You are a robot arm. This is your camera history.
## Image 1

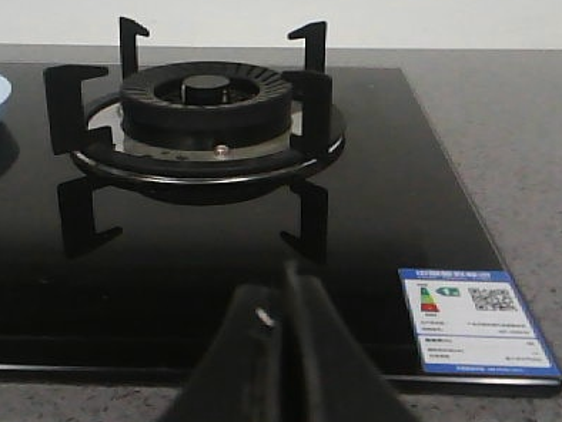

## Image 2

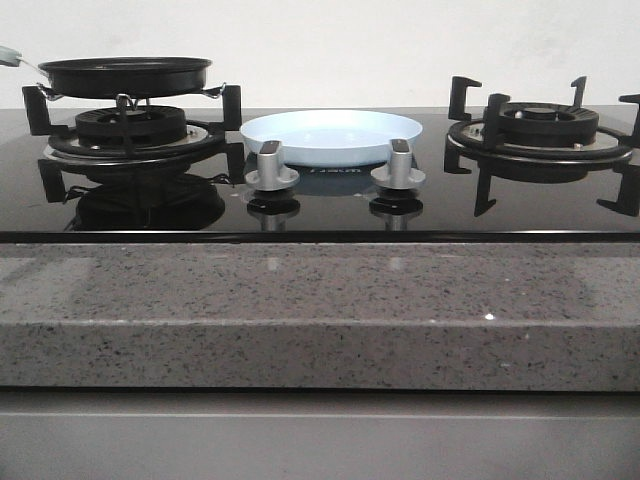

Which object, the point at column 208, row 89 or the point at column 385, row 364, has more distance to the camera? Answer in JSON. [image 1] {"result": "point at column 208, row 89"}
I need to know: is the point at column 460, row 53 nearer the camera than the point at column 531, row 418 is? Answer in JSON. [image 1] {"result": false}
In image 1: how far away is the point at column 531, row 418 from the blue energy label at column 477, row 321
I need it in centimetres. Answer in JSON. {"result_cm": 4.1}
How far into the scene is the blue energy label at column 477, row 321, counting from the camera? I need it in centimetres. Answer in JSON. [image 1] {"result_cm": 26.9}
